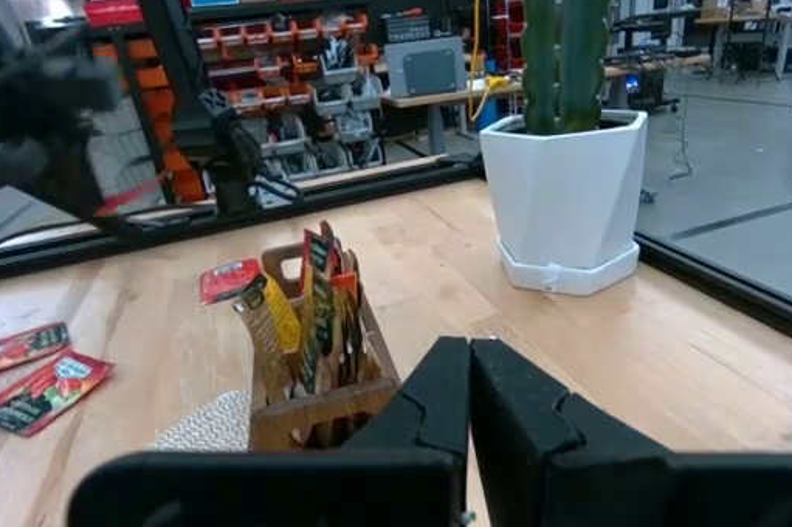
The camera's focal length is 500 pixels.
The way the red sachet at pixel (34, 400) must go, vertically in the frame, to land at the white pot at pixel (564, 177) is up.
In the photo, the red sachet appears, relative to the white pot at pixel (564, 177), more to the left.
